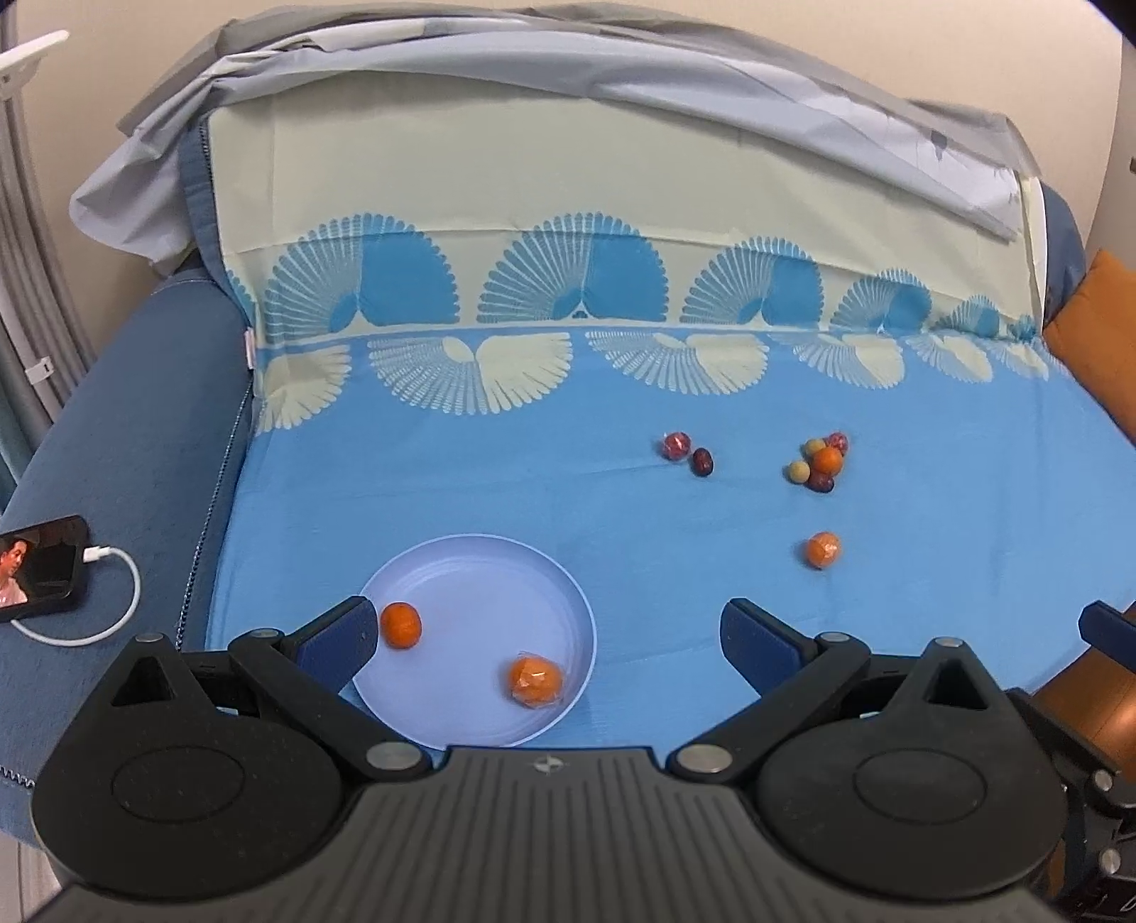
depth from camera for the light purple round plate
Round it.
Roughly 0.44 meters
